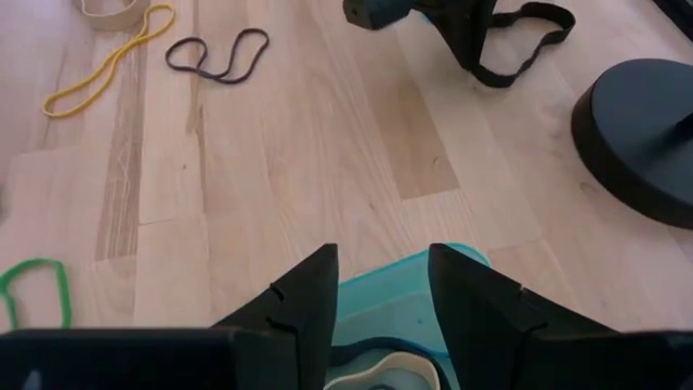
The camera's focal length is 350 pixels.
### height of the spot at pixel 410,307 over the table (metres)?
It's 0.000 m up.

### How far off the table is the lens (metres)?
It's 0.231 m up.

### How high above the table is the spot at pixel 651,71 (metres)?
Its height is 0.027 m.

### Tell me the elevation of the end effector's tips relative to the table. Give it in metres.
The drop is 0.126 m.

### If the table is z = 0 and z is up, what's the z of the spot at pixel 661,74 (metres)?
It's 0.028 m up.

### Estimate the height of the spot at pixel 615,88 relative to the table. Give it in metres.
Its height is 0.027 m.

